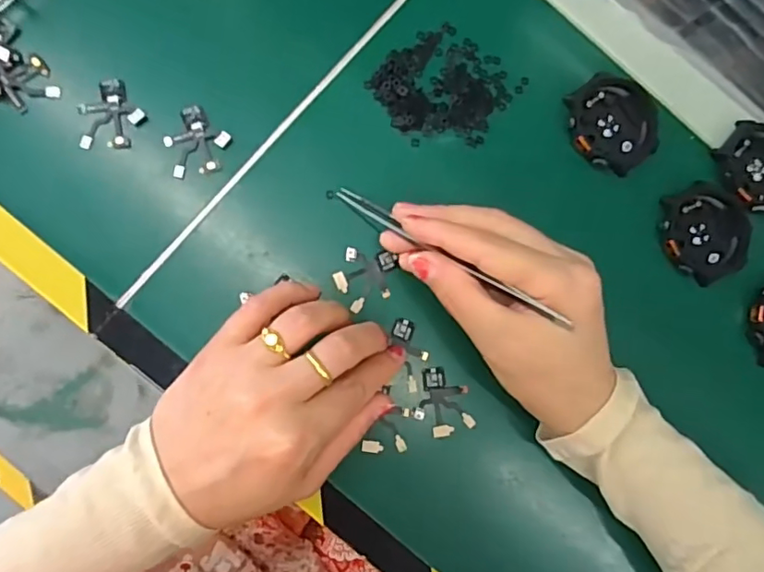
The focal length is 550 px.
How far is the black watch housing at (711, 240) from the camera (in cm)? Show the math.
Opposite edges: (703, 181), (703, 287)
True span ≈ 6.0 cm
Span in the image = 287 − 181 = 106 px
Distance from the camera = focal length × true span / span in the image = 550 × 6.0 / 106 = 31.1 cm
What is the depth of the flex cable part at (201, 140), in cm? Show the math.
Opposite edges: (183, 108), (183, 179)
True span ≈ 3.7 cm
Span in the image = 179 − 108 = 71 px
Distance from the camera = focal length × true span / span in the image = 550 × 3.7 / 71 = 28.7 cm
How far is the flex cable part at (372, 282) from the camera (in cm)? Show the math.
Opposite edges: (356, 248), (356, 314)
True span ≈ 3.5 cm
Span in the image = 314 − 248 = 66 px
Distance from the camera = focal length × true span / span in the image = 550 × 3.5 / 66 = 29.2 cm
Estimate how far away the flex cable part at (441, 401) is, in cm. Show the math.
Opposite edges: (439, 367), (439, 438)
True span ≈ 3.8 cm
Span in the image = 438 − 367 = 71 px
Distance from the camera = focal length × true span / span in the image = 550 × 3.8 / 71 = 29.4 cm
